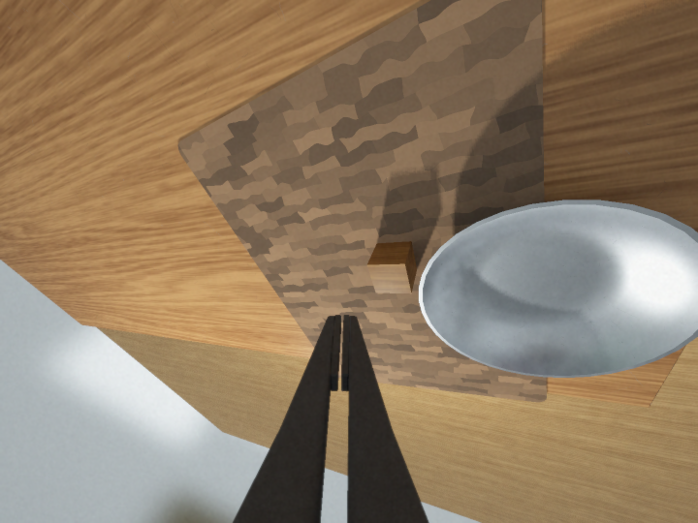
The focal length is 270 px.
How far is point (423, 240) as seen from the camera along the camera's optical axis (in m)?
0.236

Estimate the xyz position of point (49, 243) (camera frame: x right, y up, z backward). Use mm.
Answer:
(-567, 34, -513)

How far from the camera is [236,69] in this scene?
0.200 metres

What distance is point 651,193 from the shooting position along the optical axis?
164 mm

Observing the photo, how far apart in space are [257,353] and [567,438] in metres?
2.224

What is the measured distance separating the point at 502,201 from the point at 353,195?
0.373 ft

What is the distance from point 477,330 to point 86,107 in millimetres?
445

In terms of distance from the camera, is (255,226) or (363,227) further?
(255,226)

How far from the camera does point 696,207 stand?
6.34 inches

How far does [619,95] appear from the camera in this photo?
14.3 centimetres

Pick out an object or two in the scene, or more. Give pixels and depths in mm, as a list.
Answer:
- bowl (565, 289): 215 mm
- cube (393, 267): 223 mm

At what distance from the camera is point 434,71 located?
0.529 ft

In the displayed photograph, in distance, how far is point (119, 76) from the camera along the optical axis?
9.34 inches

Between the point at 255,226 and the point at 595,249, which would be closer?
the point at 595,249

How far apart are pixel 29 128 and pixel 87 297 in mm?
461

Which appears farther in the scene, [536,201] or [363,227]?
[363,227]

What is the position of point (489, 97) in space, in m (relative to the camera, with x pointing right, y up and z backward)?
(0.083, 0.097, -0.160)

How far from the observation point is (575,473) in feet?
5.932
